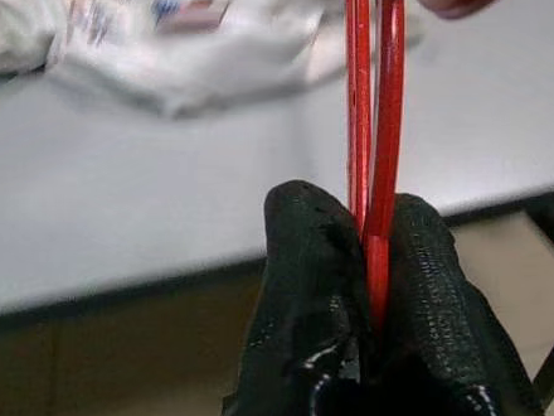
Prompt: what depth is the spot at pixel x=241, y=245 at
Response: 0.215 m from the camera.

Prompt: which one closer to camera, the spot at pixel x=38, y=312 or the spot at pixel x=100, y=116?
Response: The spot at pixel x=38, y=312 is nearer.

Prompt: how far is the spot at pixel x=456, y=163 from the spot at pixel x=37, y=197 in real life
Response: It's about 0.204 m.

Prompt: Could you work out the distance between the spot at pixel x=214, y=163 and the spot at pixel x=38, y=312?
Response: approx 0.101 m

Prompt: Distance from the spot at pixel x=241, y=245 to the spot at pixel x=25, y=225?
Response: My estimate is 0.094 m.

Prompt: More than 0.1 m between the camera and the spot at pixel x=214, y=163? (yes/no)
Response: Yes.

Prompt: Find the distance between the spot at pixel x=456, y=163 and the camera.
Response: I'd say 0.258 m.

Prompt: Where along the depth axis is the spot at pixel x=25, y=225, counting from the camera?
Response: I'd say 0.228 m.

